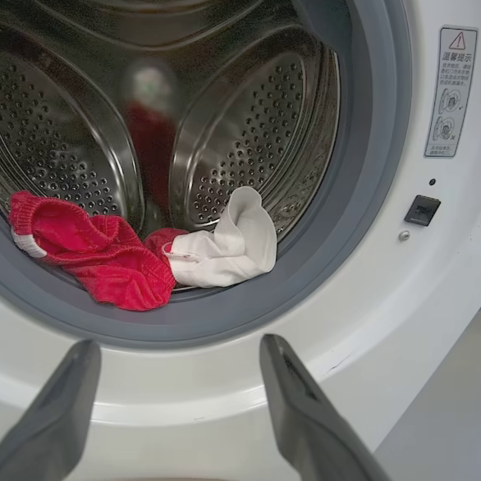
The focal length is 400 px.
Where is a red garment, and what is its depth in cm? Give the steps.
Location: (88, 245)
Edge pixels: (14, 234), (172, 275)
Size in the image = √((172 - 14)² + (275 - 234)²) = 163 px
True size ≈ 13.4 cm
Depth = focal length × true size / size in the image = 400 × 13.4 / 163 = 32.9 cm
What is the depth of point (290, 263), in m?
0.33
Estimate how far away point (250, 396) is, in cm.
36.3
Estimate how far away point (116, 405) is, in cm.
35.5
